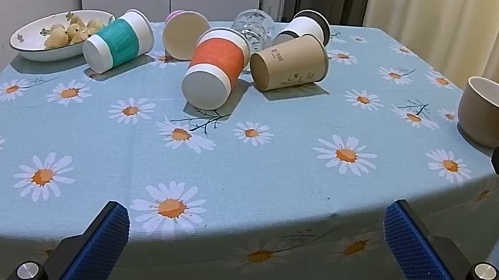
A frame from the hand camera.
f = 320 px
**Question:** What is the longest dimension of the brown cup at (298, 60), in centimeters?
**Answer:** It comes to about 10.2 cm.

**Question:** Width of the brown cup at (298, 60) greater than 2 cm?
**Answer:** yes

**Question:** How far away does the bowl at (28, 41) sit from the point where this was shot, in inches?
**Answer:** About 18.3 in.

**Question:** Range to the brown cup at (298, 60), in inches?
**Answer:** The camera is 15.9 in from the brown cup at (298, 60).

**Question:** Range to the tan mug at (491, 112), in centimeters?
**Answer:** Looks like 32.8 cm.

